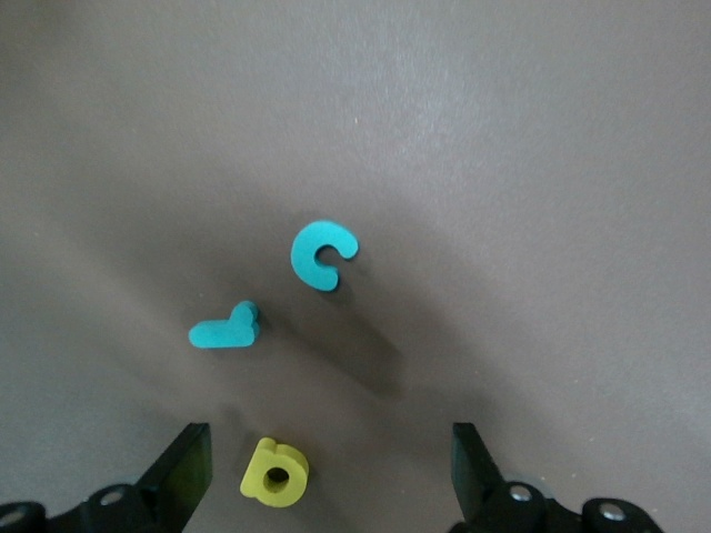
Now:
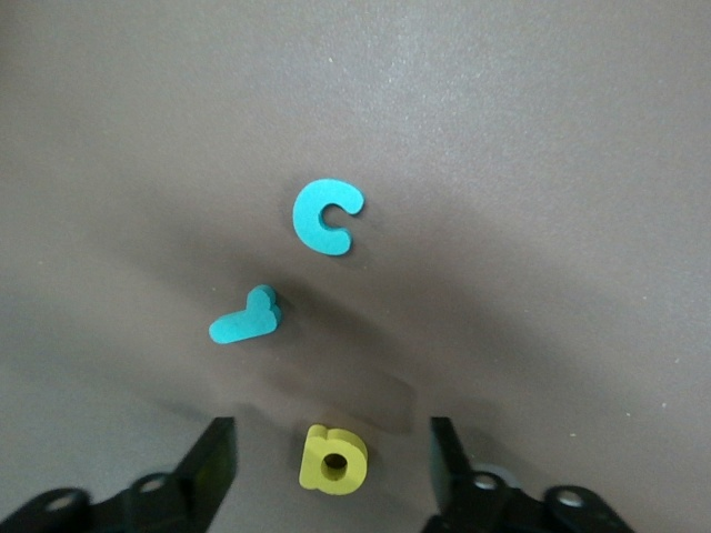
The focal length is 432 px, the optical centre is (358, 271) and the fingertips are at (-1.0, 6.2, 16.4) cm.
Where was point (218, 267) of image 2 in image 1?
[210, 276]
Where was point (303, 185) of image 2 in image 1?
[307, 223]
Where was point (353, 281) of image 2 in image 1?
[333, 315]
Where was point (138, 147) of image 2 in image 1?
[162, 151]
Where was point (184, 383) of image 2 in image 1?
[153, 378]
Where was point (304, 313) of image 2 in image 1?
[281, 334]
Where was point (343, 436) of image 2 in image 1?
[290, 452]
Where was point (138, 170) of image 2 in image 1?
[156, 172]
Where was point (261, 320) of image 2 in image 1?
[240, 333]
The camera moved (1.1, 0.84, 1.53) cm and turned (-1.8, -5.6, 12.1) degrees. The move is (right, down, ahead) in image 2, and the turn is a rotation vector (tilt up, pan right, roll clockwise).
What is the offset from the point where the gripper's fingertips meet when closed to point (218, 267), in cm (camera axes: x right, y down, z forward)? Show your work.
Match in image 1: (210, 276)
Lens distortion: small
Without the rotation = (210, 276) rotated by (1.8, 5.6, -12.1) degrees = (258, 288)
Parallax in x = 258 − 218 = 40 px
Pixels from centre = 258 − 358 = -100 px
Depth = (focal length × move right − pixels from centre × move ahead) ÷ parallax = (432 × 1.1 − (-100) × 1.53) ÷ 40 = (475.2 − (-153)) ÷ 40 = 628.2 ÷ 40 = 15.7 cm
Right of the camera = (x − centre x) × depth ÷ focal length = (218 − 358) × 15.7 ÷ 432 = -5.1 cm
Down from the camera = (y − centre y) × depth ÷ focal length = (267 − 271) × 15.7 ÷ 432 = -0.1 cm
Offset = (right, down, depth) − fingertips = (-5.1, -0.1, 15.7) − (-1.0, 6.2, 16.4) = (-4.1, -6.3, -0.7) cm
Would the fingertips close on that exact spot? no
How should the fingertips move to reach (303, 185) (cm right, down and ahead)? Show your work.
Match in image 1: (307, 223)
Lens distortion: small
Without the rotation = (307, 223) rotated by (1.8, 5.6, -12.1) degrees = (339, 217)
Parallax in x = 339 − 303 = 36 px
Pixels from centre = 339 − 358 = -19 px
Depth = (focal length × move right − pixels from centre × move ahead) ÷ parallax = (432 × 1.1 − (-19) × 1.53) ÷ 36 = (475.2 − (-29.07)) ÷ 36 = 504.27 ÷ 36 = 14.0 cm
Right of the camera = (x − centre x) × depth ÷ focal length = (303 − 358) × 14.0 ÷ 432 = -1.8 cm
Down from the camera = (y − centre y) × depth ÷ focal length = (185 − 271) × 14.0 ÷ 432 = -2.8 cm
Offset = (right, down, depth) − fingertips = (-1.8, -2.8, 14.0) − (-1.0, 6.2, 16.4) = (-0.8, -9.0, -2.4) cm
Would the fingertips close on that exact spot? no
